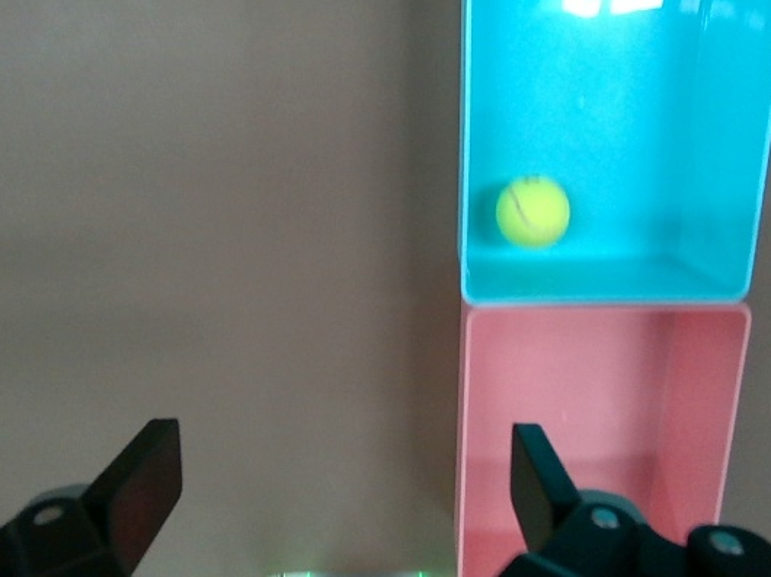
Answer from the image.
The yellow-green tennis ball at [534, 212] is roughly 0.064 metres across.
